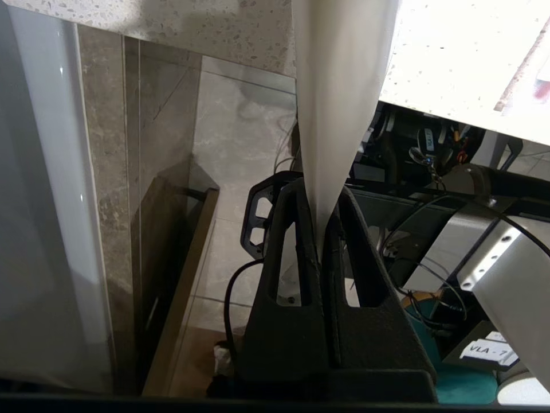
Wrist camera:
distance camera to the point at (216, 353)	193.8 cm
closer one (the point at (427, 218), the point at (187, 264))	The point at (427, 218)
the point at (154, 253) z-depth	100.6 cm
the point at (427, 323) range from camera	57.5 cm
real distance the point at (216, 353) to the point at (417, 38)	194.4 cm
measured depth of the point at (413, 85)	26.6 cm
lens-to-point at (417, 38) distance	24.6 cm
